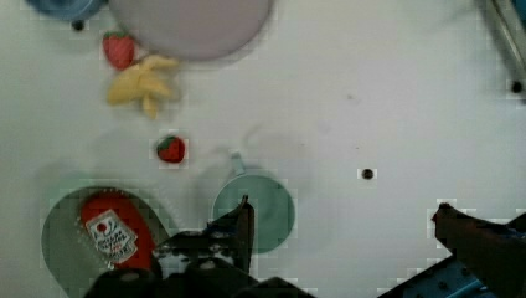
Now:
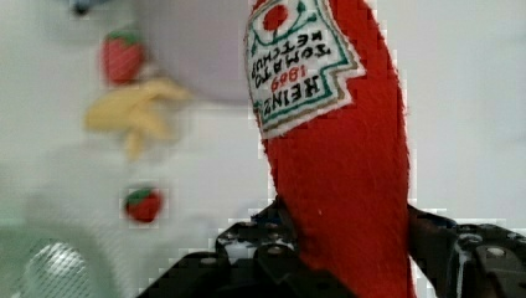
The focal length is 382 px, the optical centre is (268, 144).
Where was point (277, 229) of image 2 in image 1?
on the gripper
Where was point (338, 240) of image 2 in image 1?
out of view
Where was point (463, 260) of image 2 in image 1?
on the gripper
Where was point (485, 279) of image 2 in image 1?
on the gripper
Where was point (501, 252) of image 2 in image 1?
on the gripper
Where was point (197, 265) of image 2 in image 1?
on the gripper
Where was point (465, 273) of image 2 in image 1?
on the gripper
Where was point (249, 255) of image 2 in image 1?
on the gripper
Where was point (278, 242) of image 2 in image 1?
on the gripper
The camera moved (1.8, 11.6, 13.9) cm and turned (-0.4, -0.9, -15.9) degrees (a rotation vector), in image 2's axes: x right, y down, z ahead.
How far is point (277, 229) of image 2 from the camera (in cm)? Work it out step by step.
In image 1: it moves with the camera, so can't triangulate
Estimated depth ≈ 12.8 cm
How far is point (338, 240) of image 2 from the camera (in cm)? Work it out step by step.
In image 1: out of view, so can't triangulate
Estimated depth ≈ 13.2 cm
